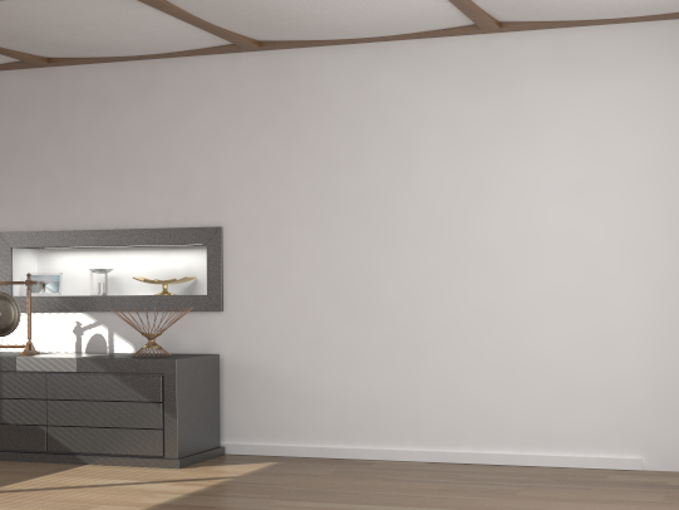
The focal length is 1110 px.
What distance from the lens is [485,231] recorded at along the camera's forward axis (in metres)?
6.20

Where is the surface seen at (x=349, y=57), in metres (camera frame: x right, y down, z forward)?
(0.06, -1.15, 6.54)

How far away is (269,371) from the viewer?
667 cm

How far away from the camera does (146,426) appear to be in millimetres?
6329

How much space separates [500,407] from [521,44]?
202 cm

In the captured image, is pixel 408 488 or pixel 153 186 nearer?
pixel 408 488

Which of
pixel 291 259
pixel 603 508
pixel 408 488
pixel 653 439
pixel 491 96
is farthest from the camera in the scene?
pixel 291 259

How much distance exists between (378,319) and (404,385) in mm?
406

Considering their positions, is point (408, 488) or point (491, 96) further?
point (491, 96)

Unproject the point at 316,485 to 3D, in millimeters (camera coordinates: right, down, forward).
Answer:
(-113, 1160, 5595)

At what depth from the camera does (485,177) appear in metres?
6.21

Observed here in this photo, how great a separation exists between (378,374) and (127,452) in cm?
148

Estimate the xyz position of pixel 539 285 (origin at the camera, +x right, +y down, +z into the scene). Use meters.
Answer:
(1.10, 0.17, 6.08)

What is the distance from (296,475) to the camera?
592 cm

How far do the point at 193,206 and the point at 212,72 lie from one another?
818mm

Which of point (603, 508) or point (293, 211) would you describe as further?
point (293, 211)

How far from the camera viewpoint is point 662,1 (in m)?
5.21

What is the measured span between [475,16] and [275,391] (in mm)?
2489

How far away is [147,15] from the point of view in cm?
572

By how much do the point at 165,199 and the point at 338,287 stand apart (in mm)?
1261

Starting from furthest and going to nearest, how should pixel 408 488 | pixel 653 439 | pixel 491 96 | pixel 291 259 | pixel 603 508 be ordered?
pixel 291 259 → pixel 491 96 → pixel 653 439 → pixel 408 488 → pixel 603 508

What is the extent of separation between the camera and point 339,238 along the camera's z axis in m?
6.53

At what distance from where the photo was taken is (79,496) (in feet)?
17.8
